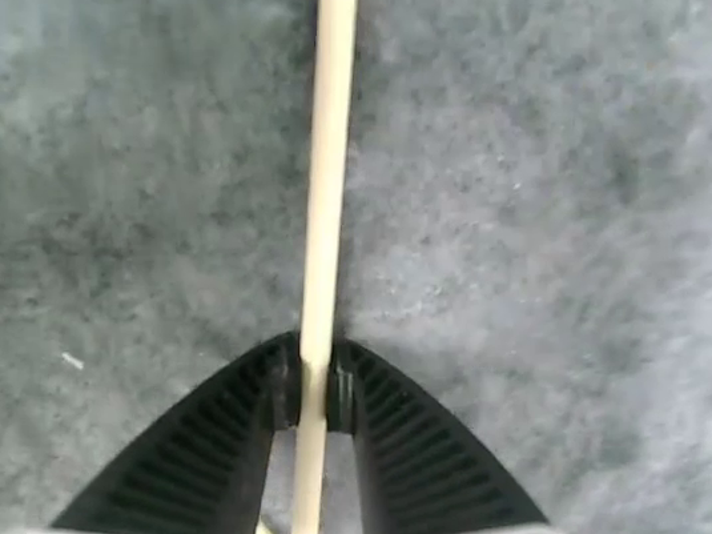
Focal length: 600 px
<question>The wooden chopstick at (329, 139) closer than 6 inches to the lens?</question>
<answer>yes</answer>
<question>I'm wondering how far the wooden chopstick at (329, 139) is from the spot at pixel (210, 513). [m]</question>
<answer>about 0.06 metres</answer>
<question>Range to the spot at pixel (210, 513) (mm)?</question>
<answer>about 85 millimetres</answer>
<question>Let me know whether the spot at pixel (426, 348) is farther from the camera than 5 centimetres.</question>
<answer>yes</answer>
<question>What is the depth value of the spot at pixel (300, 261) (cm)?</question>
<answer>about 11 centimetres</answer>
